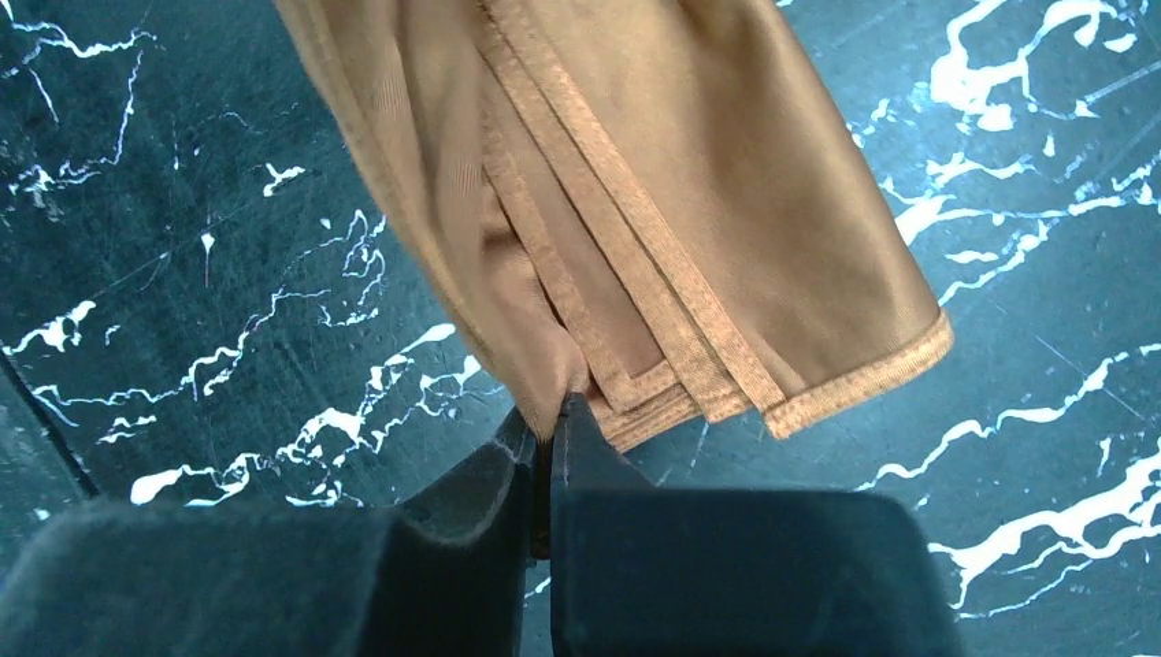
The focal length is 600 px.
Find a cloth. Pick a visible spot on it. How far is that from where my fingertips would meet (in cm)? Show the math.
Where the fingertips would meet: pixel (550, 405), depth ≈ 14.9 cm
Cloth: pixel (611, 163), depth ≈ 16.3 cm
Forward = object depth − fingertip depth = 16.3 − 14.9 = 1.4 cm
Right of the fingertips ≈ 1.6 cm
Down from the fingertips ≈ -6.5 cm
Straight-line distance = √(forward² + right² + down²) = √(1.4² + 1.6² + (-6.5)²) = 6.8 cm
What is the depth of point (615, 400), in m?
0.174
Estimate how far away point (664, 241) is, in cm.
16.5
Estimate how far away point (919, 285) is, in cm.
15.2
